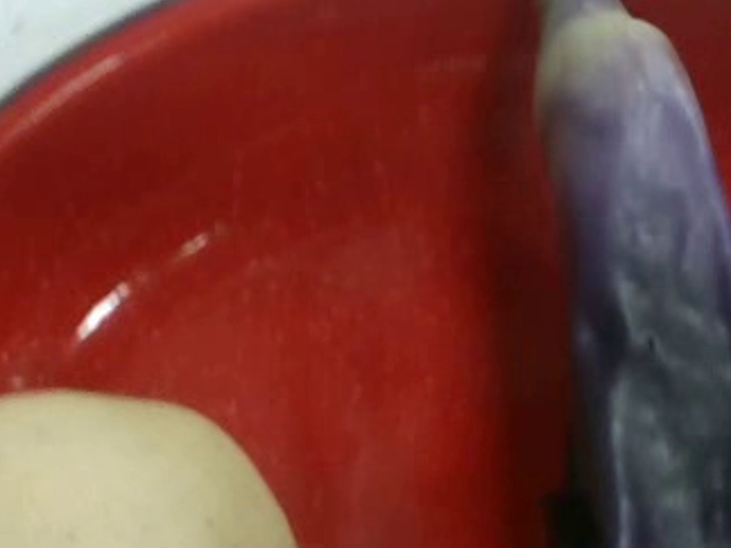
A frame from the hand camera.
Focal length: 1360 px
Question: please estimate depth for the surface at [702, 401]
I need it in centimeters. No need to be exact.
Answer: 16

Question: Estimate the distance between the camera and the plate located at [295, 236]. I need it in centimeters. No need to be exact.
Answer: 25

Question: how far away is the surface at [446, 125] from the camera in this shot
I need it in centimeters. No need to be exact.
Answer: 24

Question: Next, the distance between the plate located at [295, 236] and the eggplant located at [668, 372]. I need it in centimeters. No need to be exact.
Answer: 10

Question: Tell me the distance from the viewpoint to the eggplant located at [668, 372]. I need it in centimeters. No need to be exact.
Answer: 16

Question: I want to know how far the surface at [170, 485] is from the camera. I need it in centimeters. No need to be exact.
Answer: 20

